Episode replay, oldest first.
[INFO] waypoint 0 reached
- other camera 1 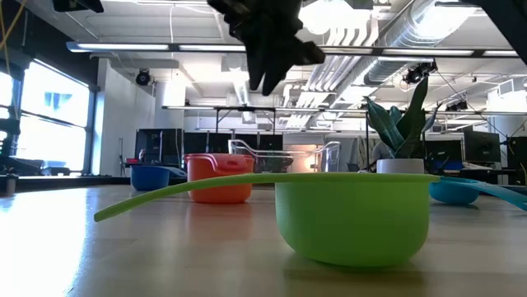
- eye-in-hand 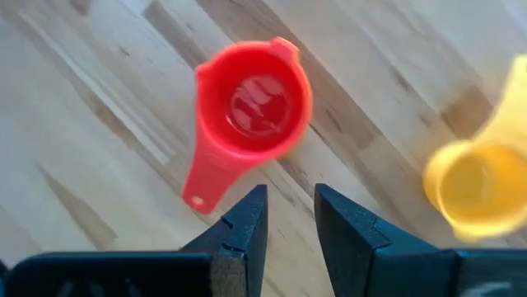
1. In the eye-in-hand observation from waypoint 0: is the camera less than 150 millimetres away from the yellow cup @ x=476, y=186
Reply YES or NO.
NO
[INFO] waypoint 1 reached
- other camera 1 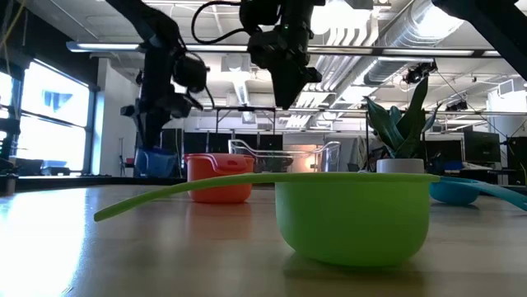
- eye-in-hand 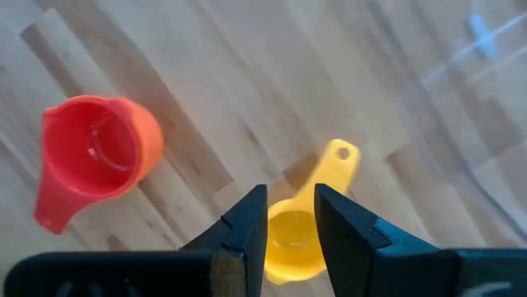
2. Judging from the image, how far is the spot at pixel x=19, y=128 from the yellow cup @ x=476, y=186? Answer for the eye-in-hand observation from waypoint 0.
449 millimetres
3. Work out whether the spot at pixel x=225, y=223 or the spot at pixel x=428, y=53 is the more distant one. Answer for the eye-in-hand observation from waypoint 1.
the spot at pixel x=428, y=53
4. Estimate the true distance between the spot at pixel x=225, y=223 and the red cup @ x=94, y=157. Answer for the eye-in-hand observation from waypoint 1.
240 millimetres
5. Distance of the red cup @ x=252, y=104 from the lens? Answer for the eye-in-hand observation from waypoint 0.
234 millimetres
